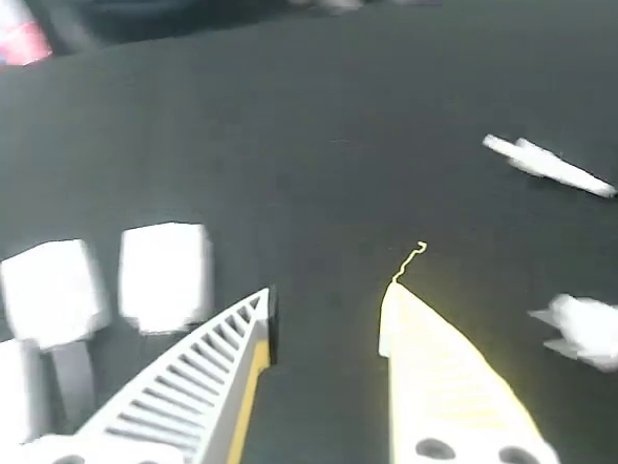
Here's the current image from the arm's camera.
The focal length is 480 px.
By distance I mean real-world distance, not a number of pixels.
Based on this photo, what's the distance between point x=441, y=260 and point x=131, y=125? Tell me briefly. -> It comes to 23.3 cm.
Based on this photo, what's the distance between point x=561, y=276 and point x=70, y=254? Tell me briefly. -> It comes to 24.6 cm.
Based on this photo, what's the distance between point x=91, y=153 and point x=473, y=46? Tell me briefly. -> It comes to 29.0 cm.
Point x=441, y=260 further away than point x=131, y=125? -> Nope
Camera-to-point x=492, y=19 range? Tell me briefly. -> The camera is 38.6 cm from point x=492, y=19.
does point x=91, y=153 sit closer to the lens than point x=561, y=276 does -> Nope
